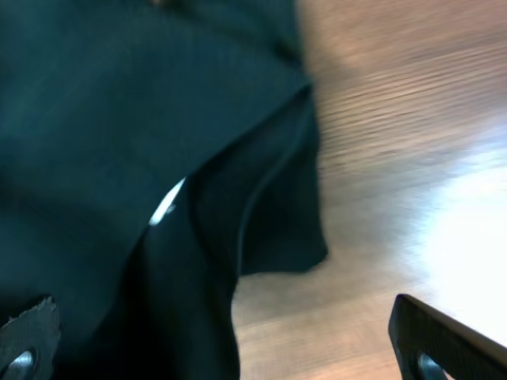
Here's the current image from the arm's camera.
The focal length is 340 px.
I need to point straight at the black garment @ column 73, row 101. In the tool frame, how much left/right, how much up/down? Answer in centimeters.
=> left 8.4 cm and up 3.4 cm
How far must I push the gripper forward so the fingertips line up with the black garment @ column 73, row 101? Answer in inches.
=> 4.6 in
